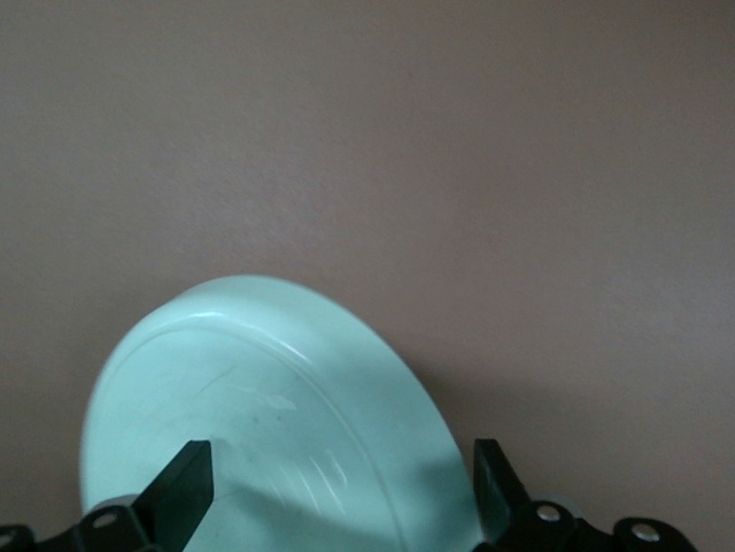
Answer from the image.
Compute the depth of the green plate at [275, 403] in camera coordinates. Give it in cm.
14.6 cm.
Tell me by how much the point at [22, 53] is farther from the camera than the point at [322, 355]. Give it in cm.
6.5 cm.
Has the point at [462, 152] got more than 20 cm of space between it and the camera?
Yes.
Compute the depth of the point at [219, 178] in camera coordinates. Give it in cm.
22.3 cm.
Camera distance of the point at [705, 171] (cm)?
25.1 cm.
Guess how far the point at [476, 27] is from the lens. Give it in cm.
23.6 cm.
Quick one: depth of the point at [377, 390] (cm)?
15.3 cm.
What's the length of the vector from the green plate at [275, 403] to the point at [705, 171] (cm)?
26.6 cm.
